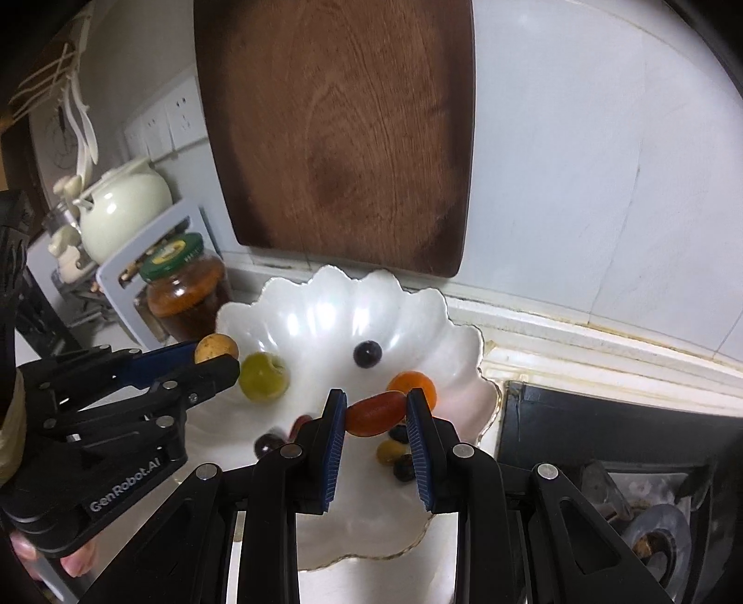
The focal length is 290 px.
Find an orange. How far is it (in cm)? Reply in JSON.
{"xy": [406, 380], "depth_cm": 23.5}
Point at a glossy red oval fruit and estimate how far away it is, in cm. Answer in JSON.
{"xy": [372, 416], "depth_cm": 11.5}
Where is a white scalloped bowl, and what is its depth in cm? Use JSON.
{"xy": [313, 324], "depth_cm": 31.6}
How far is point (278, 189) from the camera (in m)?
0.249
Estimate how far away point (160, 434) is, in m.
0.069
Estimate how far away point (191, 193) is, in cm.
33.4
